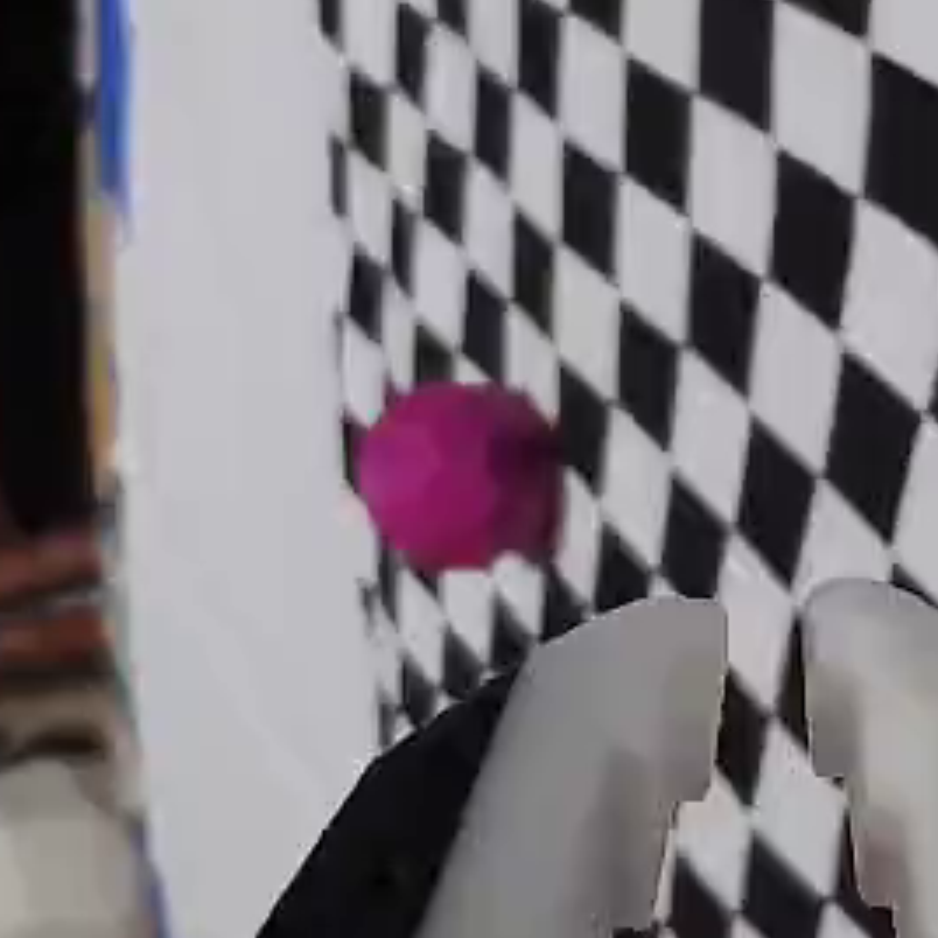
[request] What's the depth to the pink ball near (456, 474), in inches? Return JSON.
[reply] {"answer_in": 12.6}
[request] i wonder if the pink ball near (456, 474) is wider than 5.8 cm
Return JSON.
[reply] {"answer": false}
